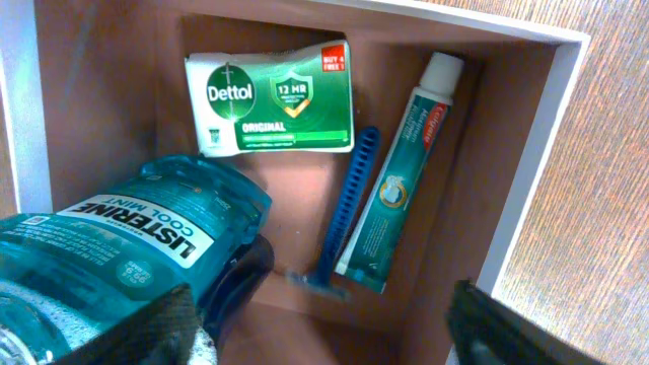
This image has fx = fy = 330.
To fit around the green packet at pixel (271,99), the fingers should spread 2.0 inches.
